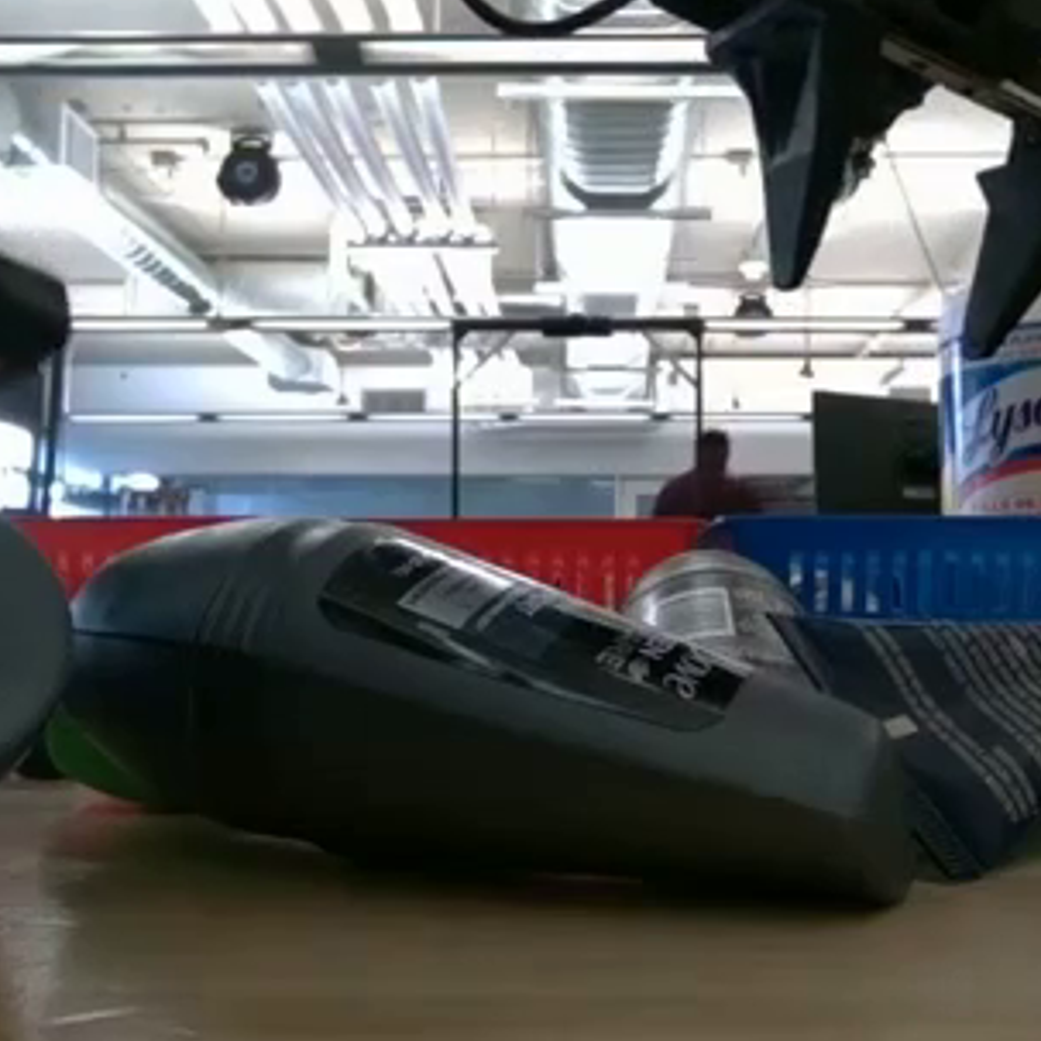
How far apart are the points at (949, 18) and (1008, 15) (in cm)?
2.9
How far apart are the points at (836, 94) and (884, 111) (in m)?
0.115
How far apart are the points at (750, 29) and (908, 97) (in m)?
0.107
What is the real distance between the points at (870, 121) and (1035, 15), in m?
0.090
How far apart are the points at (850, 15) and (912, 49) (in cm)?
4.6
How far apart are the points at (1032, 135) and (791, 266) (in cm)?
11.0
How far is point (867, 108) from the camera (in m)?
0.405
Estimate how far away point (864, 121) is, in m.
0.412
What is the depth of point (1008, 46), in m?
0.328
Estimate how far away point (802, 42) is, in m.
0.315
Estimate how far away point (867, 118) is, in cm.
41.0
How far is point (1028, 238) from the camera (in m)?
0.345
